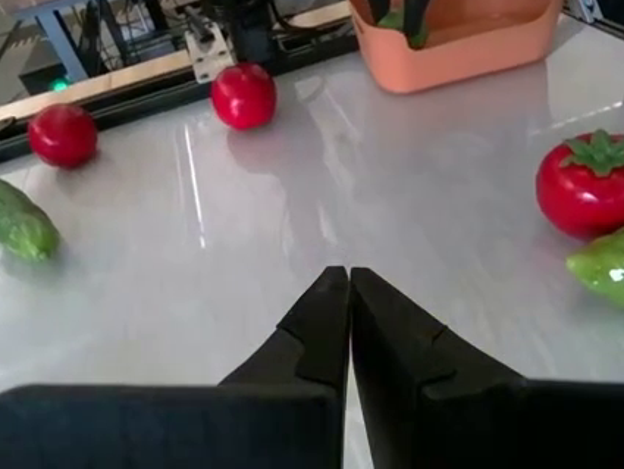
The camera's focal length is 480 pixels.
[INFO] the red tomato at pixel (241, 87)_width: 6.5 centimeters.
